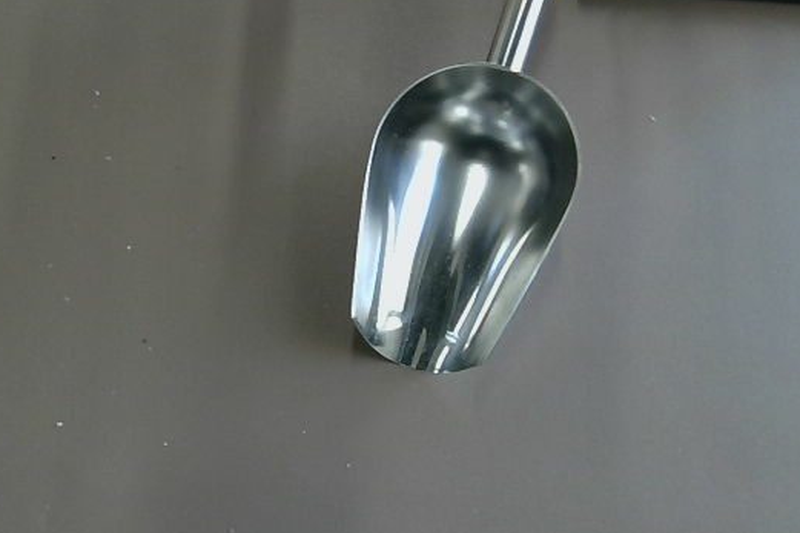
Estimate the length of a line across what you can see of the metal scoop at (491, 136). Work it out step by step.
Actual size: about 9.0 cm
Edges: (401, 95), (576, 175)
Apparent size = sqrt((576 - 401)^2 + (175 - 95)^2) = 192 px
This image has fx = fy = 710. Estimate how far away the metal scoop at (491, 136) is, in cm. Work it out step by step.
Distance from the camera = focal length * actual size / apparent size = 710 * 9.0 / 192 = 33.3 cm
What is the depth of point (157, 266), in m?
0.374
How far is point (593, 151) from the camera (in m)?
0.373
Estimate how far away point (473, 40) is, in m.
0.390
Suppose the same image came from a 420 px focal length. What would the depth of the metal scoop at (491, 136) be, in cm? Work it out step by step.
Distance from the camera = focal length * actual size / apparent size = 420 * 9.0 / 192 = 19.7 cm
